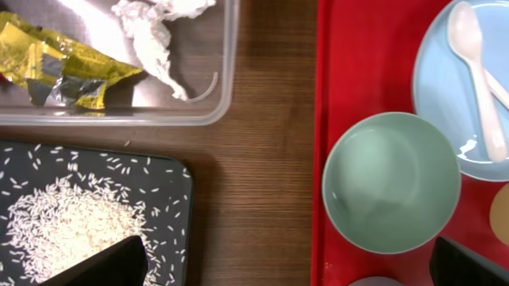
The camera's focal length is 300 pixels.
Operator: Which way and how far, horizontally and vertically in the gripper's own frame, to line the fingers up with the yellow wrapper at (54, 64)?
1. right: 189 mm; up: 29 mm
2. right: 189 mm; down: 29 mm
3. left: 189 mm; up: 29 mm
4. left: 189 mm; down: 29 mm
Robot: 3.
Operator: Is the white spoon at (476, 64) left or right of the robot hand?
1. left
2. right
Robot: 2.
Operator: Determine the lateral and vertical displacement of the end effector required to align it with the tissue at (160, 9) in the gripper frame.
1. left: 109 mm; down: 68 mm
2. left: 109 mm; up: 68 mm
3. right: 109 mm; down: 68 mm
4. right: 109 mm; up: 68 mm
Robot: 2.
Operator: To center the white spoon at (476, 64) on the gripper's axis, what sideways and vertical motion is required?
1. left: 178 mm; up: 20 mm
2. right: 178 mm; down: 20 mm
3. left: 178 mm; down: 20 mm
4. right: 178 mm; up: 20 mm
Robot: 4.
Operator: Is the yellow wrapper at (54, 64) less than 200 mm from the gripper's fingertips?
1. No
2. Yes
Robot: 1.
